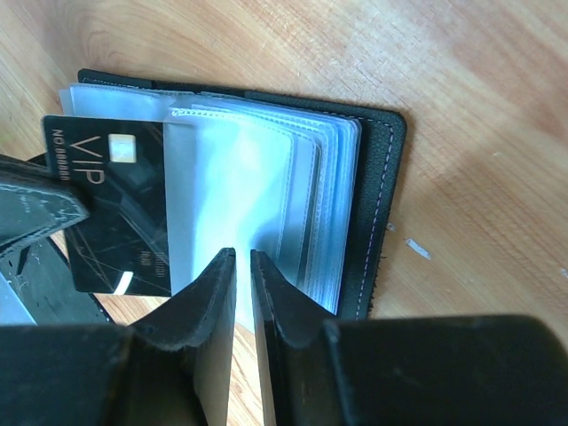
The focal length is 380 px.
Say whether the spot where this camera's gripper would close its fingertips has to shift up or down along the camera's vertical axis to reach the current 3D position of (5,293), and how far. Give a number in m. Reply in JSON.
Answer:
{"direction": "down", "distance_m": 0.064}

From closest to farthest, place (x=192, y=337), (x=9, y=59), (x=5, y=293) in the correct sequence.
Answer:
(x=192, y=337)
(x=9, y=59)
(x=5, y=293)

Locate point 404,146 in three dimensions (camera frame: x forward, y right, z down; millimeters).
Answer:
(118, 36, -20)

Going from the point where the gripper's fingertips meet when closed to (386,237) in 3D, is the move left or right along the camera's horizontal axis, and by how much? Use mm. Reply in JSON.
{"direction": "right", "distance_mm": 54}

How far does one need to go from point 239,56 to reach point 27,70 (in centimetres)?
15.9

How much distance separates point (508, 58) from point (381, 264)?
2.80 inches

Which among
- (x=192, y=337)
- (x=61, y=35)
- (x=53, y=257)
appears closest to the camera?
(x=192, y=337)

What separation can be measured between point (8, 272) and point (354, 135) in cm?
35.6

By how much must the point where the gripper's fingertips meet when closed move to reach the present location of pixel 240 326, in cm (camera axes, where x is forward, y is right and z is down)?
(4.1, -0.2, 3.9)

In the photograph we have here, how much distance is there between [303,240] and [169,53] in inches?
3.71

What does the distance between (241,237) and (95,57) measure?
118 mm

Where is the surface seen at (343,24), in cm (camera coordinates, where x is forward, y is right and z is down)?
(11.5, 1.8, -5.6)

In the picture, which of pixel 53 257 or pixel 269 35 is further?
pixel 53 257

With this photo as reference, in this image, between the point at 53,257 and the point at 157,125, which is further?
the point at 53,257

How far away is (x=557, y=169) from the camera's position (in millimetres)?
101

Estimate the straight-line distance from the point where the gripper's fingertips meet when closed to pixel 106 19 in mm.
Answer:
122

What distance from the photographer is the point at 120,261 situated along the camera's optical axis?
15.4cm

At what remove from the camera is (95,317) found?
0.893ft

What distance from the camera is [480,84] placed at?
103 mm

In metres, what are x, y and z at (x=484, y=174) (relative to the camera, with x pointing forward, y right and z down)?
(0.110, 0.055, -0.011)

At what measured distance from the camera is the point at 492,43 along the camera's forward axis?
9.9 centimetres

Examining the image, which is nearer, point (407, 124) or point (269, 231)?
point (407, 124)

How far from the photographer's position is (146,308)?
0.232 meters

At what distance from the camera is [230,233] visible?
0.484 ft

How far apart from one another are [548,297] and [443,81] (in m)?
0.067

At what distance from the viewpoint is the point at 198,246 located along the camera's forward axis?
0.154 m

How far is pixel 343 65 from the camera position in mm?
119
